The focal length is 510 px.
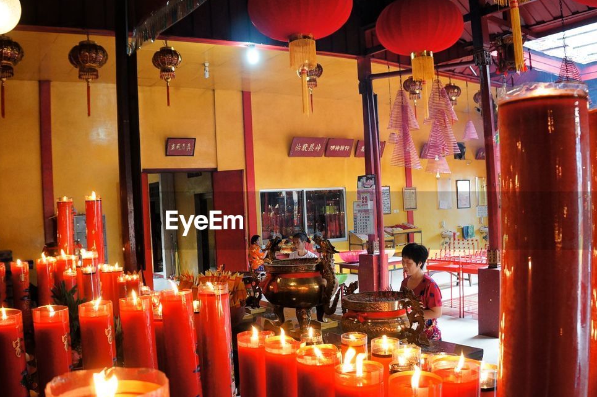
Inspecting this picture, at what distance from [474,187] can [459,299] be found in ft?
21.5

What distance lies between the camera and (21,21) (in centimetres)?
394

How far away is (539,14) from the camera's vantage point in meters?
6.20

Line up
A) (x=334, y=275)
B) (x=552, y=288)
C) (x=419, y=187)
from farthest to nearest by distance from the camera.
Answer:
1. (x=419, y=187)
2. (x=334, y=275)
3. (x=552, y=288)

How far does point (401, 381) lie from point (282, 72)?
670cm

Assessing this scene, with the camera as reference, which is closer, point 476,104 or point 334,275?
point 334,275

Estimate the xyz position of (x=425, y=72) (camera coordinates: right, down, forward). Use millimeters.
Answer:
(775, -774, 3206)

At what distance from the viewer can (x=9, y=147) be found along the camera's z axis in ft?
20.7

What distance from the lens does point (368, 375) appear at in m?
0.67

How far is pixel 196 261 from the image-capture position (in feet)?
28.4

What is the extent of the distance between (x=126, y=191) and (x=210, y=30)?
2.72 m

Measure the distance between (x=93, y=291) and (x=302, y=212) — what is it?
712 cm

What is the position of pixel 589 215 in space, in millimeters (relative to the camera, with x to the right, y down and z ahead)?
(260, 16, 472)

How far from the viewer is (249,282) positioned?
2.31 m

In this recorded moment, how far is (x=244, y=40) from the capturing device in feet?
16.5

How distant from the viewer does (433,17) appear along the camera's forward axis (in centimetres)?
312

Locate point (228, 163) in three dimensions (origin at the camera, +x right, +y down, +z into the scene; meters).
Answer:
(-1.11, -0.55, 7.94)

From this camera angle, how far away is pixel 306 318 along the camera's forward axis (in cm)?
177

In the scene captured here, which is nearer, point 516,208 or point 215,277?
point 516,208

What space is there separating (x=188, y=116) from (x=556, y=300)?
24.7ft

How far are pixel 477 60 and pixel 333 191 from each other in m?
4.64

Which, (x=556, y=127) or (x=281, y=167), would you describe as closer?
(x=556, y=127)

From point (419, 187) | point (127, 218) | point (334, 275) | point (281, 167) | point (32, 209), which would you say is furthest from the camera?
point (419, 187)
